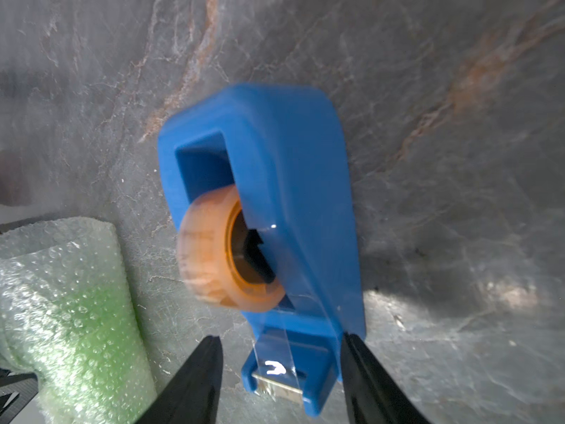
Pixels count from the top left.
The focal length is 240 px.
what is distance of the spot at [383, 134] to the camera About 9.1 cm.
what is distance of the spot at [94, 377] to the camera About 21.1 cm.
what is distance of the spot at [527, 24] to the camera About 6.7 cm.
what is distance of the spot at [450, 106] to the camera About 8.0 cm.
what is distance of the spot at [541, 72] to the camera About 6.8 cm.
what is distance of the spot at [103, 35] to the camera About 15.5 cm.
